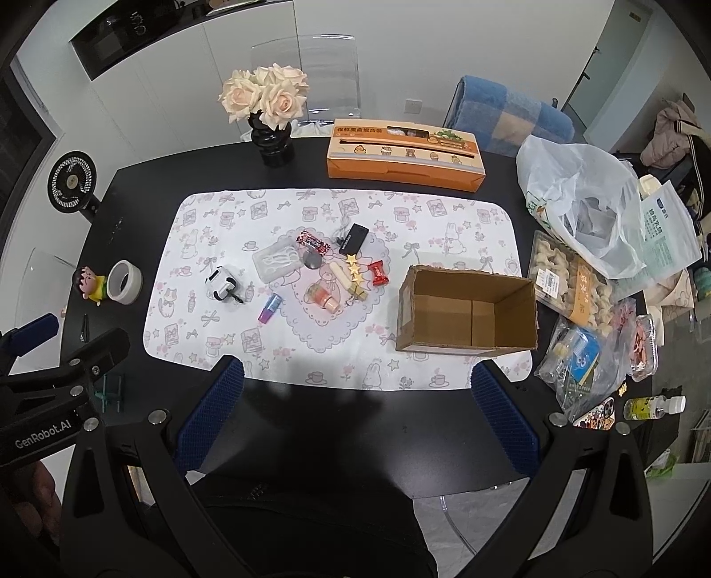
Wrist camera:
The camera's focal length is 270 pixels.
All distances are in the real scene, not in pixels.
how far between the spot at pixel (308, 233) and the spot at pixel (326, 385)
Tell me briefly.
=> Somewhere around 10.9 in.
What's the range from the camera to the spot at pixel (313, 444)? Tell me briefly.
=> Depth: 16.4 in.
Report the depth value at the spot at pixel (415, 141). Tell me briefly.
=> Its depth is about 19.2 in.
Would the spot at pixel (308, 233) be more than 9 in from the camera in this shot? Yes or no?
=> Yes
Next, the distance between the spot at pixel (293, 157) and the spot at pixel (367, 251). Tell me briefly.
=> It comes to 11.0 in.
